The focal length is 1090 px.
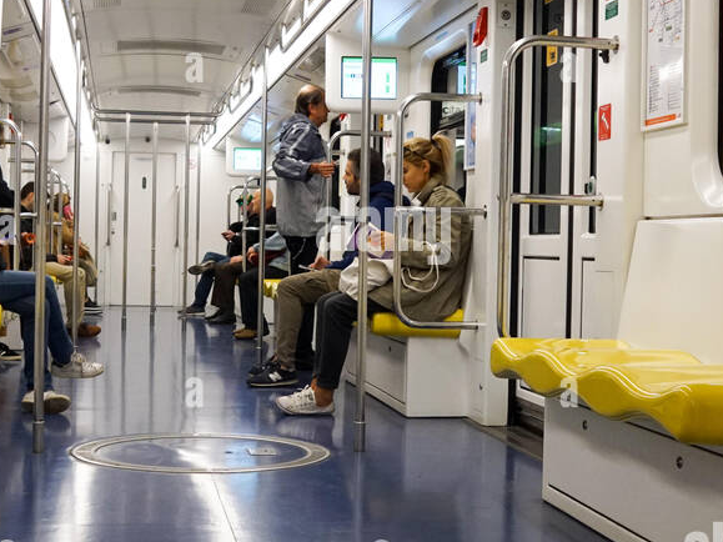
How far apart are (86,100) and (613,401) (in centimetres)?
991

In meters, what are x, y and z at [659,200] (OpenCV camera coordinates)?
(1.11, -0.26, 4.04)

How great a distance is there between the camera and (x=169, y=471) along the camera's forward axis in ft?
12.9

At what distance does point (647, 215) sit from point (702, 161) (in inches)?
16.0

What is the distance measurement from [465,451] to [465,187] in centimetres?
222

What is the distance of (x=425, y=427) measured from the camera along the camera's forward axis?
524 cm

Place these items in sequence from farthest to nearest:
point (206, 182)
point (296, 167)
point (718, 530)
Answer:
point (206, 182) > point (296, 167) > point (718, 530)

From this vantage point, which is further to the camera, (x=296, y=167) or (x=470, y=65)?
(x=296, y=167)

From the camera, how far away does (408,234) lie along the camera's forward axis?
5.54m

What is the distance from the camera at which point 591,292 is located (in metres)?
4.49

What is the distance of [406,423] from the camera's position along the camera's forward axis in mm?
5347

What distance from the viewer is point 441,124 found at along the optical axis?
22.7ft

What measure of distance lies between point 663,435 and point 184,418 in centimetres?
290

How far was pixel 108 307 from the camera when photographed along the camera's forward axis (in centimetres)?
1483

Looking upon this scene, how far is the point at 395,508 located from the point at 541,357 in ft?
2.21

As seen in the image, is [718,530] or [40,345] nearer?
[718,530]

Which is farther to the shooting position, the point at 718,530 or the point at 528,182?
the point at 528,182

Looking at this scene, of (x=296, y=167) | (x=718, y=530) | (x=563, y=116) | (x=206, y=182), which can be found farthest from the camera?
(x=206, y=182)

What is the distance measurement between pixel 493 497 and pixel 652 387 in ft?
3.91

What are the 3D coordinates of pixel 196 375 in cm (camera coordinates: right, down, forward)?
(-105, 67, 695)

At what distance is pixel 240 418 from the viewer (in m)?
5.25

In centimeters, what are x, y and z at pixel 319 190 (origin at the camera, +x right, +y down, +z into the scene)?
(-30, -57, 773)

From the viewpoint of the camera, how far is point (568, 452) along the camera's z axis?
135 inches
